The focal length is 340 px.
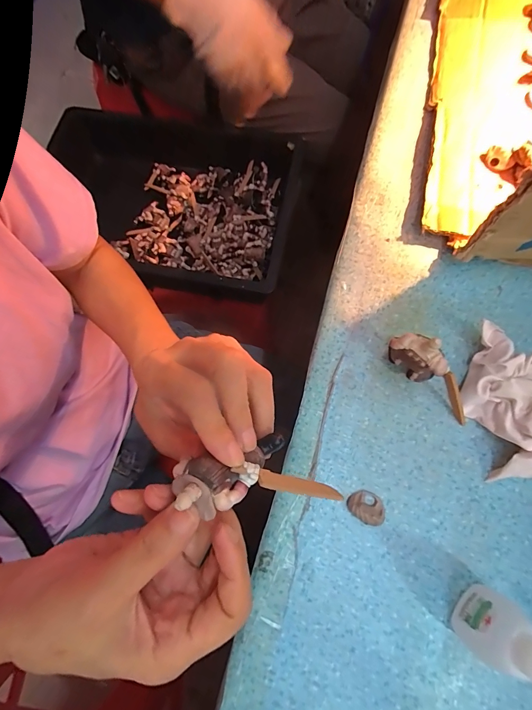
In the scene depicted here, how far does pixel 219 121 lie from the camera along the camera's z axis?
0.64 metres

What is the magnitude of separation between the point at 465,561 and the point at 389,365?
0.13 m

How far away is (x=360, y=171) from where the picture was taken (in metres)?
0.31

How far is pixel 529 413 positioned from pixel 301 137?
1.966ft

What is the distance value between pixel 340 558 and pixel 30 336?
0.919 ft

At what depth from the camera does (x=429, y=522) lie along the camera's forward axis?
0.23 metres

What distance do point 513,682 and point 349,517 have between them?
0.408ft

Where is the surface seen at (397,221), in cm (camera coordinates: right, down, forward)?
(11.3, -11.4, 29.5)

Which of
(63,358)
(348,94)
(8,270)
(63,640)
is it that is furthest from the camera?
(348,94)

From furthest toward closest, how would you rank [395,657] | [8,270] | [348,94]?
[348,94] → [8,270] → [395,657]

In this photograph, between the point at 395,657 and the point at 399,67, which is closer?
the point at 395,657

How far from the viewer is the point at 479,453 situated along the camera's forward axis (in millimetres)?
237

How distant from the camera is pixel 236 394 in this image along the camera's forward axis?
16.6 cm

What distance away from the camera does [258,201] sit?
62.1 centimetres

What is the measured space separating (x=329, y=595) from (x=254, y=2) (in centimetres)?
62.2

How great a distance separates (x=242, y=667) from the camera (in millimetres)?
207

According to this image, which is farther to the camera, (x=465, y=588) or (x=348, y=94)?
(x=348, y=94)

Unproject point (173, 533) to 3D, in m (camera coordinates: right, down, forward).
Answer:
(-0.041, 0.079, 0.151)

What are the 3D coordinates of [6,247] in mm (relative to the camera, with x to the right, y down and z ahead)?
(-178, -74, 236)

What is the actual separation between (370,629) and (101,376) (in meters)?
0.36

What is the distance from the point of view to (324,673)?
0.671 feet

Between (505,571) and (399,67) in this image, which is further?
(399,67)

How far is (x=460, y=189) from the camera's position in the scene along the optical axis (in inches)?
11.22
